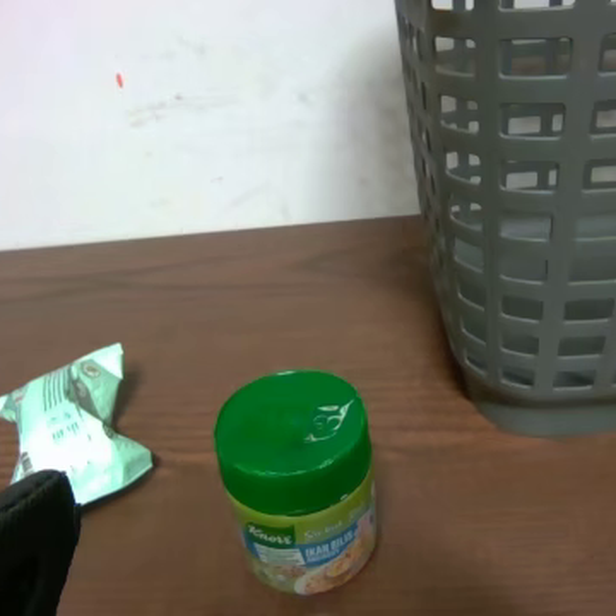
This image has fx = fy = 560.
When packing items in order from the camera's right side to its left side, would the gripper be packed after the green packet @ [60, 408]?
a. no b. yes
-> a.
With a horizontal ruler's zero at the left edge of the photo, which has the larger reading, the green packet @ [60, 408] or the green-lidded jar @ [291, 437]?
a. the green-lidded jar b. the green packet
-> a.
